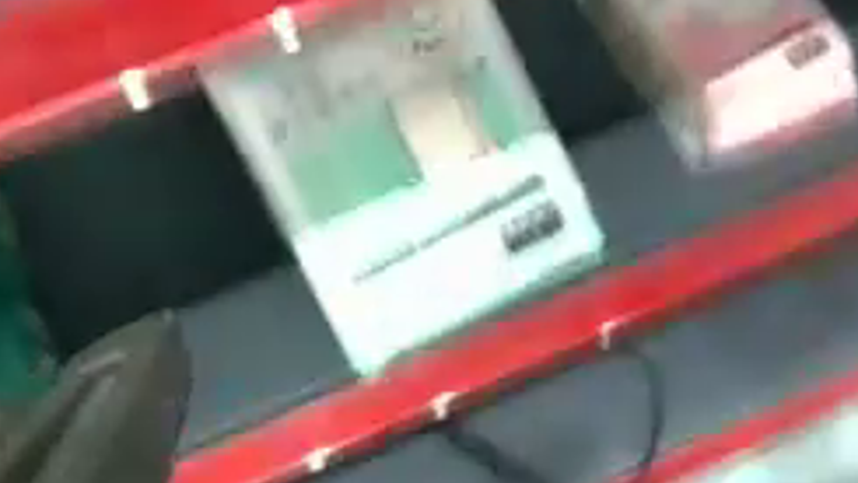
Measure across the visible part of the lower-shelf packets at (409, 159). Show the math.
True size ≈ 16.9 cm
Edges: (281, 225), (537, 95)
Size in the image = √((537 - 281)² + (225 - 95)²) = 287 px
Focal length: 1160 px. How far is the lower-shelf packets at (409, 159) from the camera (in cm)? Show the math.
Depth = focal length × true size / size in the image = 1160 × 16.9 / 287 = 68.3 cm
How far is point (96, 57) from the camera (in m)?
0.353
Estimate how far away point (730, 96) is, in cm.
73.8
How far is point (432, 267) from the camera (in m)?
0.688
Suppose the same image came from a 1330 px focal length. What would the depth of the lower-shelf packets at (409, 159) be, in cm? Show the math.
Depth = focal length × true size / size in the image = 1330 × 16.9 / 287 = 78.3 cm
